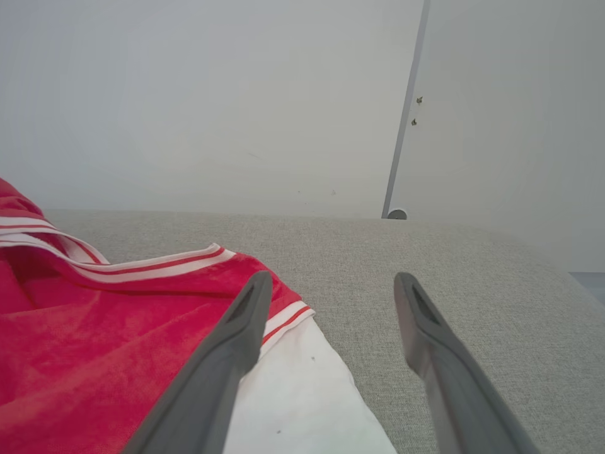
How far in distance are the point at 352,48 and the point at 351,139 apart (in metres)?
0.135

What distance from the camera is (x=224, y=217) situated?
37.0cm

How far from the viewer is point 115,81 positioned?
46.5cm

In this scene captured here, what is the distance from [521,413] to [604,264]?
2.884ft

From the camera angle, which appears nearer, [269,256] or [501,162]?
[269,256]

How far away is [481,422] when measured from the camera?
0.184ft

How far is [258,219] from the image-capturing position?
372mm

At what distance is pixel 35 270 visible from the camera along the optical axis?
232 millimetres

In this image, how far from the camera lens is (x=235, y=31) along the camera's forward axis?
0.434m

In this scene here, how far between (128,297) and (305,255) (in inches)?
5.81

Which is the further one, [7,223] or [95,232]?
[95,232]

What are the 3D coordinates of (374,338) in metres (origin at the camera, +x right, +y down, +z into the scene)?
(0.051, 0.079, 0.219)

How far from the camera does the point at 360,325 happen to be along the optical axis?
228 millimetres

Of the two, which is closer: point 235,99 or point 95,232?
point 95,232

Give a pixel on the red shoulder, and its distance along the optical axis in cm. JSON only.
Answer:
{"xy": [52, 341], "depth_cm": 18.9}

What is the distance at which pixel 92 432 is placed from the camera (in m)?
0.148

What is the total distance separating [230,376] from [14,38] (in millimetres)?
587

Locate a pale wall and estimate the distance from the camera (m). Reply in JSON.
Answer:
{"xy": [178, 94], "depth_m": 0.478}

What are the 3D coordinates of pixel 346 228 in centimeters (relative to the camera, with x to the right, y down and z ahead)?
(5.2, 0.2, 36.3)
